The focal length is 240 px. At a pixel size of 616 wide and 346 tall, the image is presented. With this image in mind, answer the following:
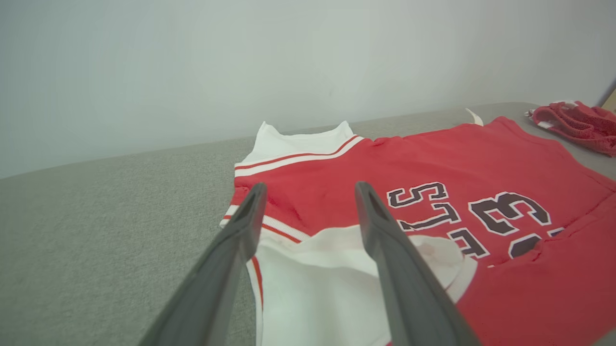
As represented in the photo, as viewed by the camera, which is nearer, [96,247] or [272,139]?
[96,247]

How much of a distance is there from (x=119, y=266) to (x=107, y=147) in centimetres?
35.4

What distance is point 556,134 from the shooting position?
363 millimetres

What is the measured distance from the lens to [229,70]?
0.405 meters

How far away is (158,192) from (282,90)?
0.313 m

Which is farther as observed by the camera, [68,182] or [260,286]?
[68,182]

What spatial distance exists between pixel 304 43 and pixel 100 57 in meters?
0.324

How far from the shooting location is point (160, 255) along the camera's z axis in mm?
176

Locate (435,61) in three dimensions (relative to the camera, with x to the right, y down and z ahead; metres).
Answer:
(0.292, -0.280, 0.525)

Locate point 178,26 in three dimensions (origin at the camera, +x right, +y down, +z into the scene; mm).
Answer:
(-197, -240, 347)

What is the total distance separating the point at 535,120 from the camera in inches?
15.09

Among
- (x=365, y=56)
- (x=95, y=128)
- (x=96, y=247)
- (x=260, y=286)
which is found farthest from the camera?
(x=365, y=56)

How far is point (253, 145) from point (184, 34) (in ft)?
0.734

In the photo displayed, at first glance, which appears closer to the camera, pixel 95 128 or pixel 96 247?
pixel 96 247

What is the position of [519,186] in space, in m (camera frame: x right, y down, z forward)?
(0.233, 0.003, 0.249)

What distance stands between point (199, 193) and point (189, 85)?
26.7cm

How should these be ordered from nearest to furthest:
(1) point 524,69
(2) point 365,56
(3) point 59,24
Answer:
(3) point 59,24
(2) point 365,56
(1) point 524,69

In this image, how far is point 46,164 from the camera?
0.392 meters

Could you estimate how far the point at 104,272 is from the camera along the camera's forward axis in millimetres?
165

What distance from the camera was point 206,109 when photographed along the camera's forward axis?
1.414 ft

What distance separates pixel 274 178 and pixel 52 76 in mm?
394

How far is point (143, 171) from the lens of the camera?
0.261 meters

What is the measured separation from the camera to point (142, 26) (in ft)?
1.089
